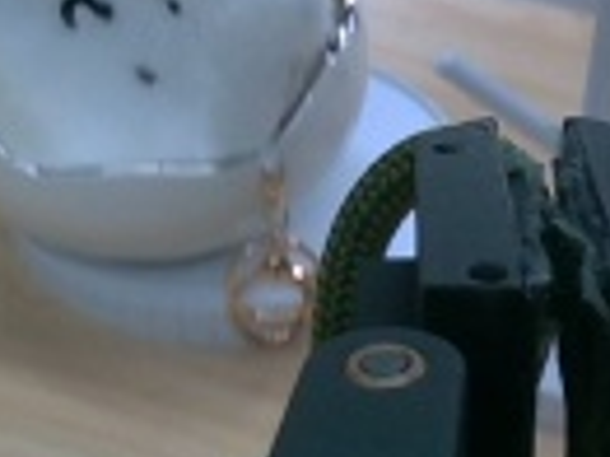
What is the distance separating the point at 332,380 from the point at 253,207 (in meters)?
0.234

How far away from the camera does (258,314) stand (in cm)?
32.6

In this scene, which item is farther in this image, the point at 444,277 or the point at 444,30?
the point at 444,30

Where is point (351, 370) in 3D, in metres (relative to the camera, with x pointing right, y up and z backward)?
(0.004, -0.010, -0.073)

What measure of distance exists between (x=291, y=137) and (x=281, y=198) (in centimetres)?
1.9

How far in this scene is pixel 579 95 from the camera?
0.454m

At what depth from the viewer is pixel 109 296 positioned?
1.105 ft

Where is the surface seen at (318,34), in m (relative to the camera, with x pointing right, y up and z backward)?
(0.004, 0.052, -0.272)

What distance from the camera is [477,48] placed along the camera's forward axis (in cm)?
48.4

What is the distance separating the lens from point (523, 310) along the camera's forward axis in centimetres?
7.8

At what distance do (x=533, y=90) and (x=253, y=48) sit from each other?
0.219m

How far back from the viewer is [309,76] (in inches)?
11.36

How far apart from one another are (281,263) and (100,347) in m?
0.064

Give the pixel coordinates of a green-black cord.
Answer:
(365, 226)

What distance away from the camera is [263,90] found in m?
0.279

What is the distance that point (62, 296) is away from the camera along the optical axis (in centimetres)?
34.9
